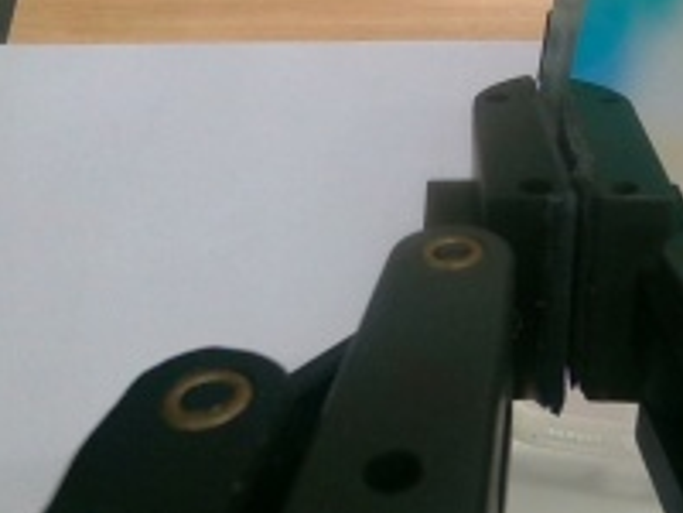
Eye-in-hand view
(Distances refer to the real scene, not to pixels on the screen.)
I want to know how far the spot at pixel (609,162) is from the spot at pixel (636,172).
Estimated: 0.004 m.
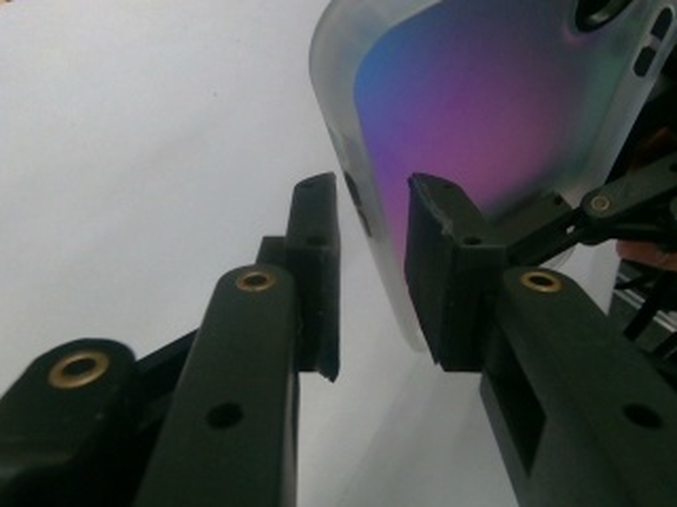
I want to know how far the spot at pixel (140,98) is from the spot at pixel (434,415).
Estimated: 0.293 m.
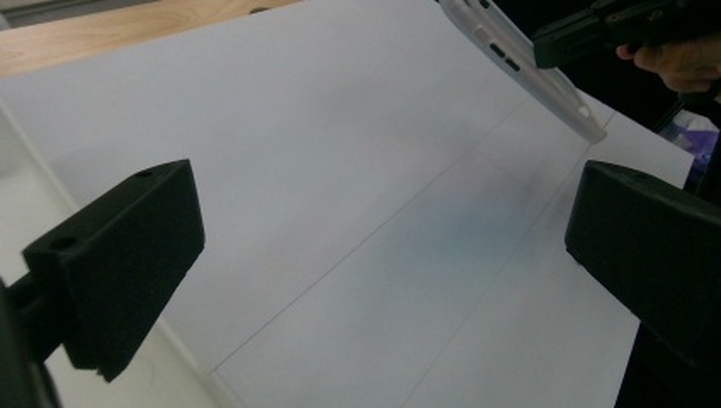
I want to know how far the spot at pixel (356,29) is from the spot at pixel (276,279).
Estimated: 0.356 m.
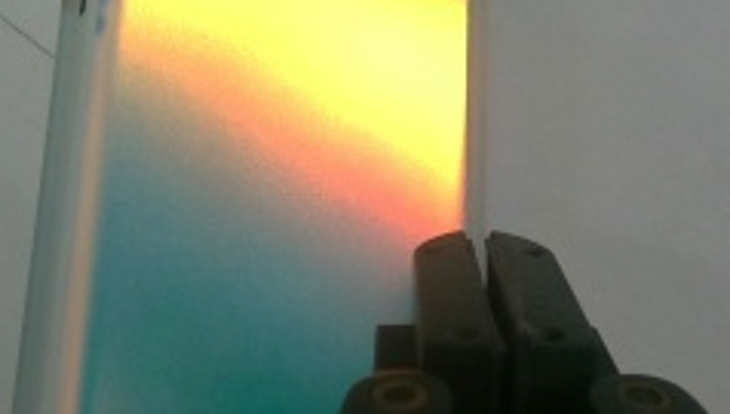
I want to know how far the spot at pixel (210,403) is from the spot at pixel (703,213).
Estimated: 0.097 m.
